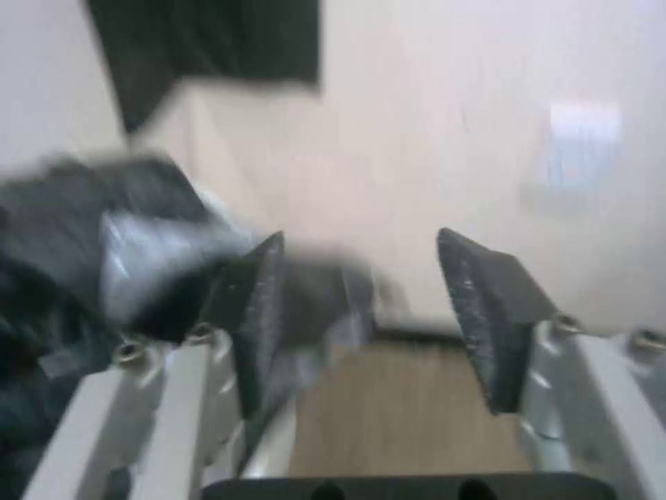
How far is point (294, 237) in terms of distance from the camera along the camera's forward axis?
570mm
